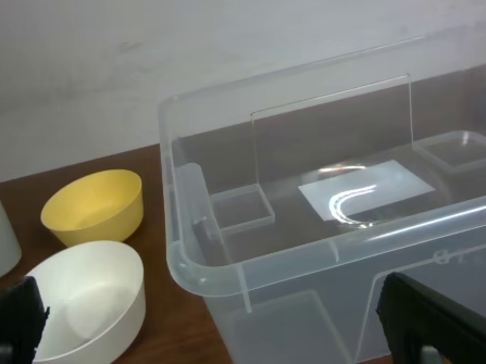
measured fingertip distance to the white bowl located at 89,277:
28 centimeters
left or right the yellow bowl located at 95,210:
left
the yellow bowl located at 95,210 distance along gripper axis:
31 centimeters
